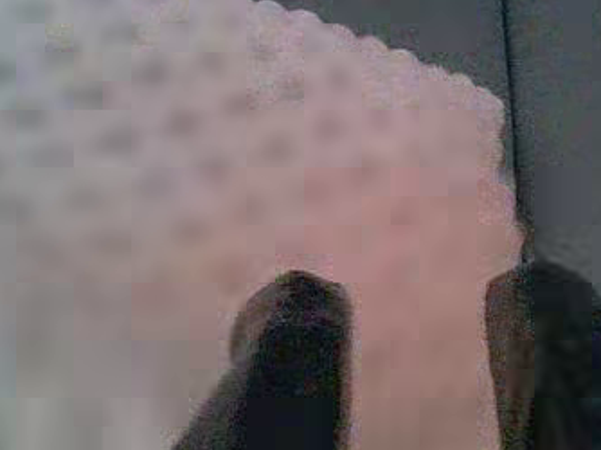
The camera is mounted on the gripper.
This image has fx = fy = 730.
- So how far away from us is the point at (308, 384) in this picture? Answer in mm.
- The distance from the camera to the point at (308, 384) is 72 mm.
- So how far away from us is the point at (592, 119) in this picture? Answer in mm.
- The distance from the camera to the point at (592, 119) is 384 mm.
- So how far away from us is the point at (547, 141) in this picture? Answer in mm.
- The distance from the camera to the point at (547, 141) is 367 mm.
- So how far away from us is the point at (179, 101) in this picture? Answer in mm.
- The distance from the camera to the point at (179, 101) is 177 mm.
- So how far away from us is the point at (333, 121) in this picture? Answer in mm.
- The distance from the camera to the point at (333, 121) is 182 mm.
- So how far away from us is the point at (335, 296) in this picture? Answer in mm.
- The distance from the camera to the point at (335, 296) is 96 mm.
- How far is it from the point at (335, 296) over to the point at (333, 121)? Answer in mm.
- The distance from the point at (335, 296) to the point at (333, 121) is 93 mm.
